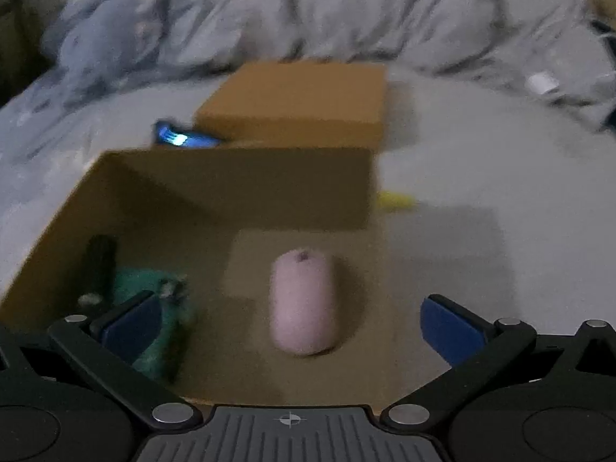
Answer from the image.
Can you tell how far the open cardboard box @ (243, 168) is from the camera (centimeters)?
The open cardboard box @ (243, 168) has a depth from the camera of 39.9 cm.
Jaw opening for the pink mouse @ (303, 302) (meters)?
Measured across, the pink mouse @ (303, 302) comes to 0.063 m.
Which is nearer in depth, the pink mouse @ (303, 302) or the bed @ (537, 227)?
From the camera's viewpoint, the closer of the pink mouse @ (303, 302) and the bed @ (537, 227) is the pink mouse.
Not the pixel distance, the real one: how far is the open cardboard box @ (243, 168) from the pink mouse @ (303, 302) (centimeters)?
The estimated distance from the pink mouse @ (303, 302) to the open cardboard box @ (243, 168) is 14.6 cm.
